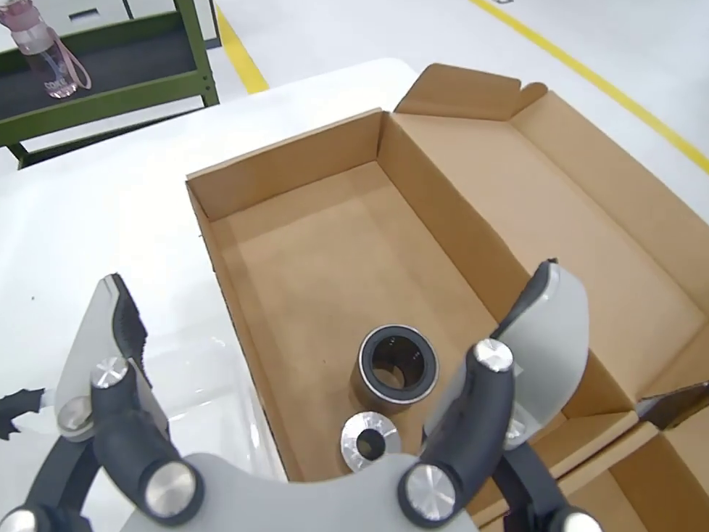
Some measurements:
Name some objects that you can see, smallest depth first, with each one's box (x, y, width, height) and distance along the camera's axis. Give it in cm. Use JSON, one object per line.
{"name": "silver metal ring", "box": [340, 412, 62, 60], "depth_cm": 21.5}
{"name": "silver metal ring", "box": [351, 324, 88, 91], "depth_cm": 25.2}

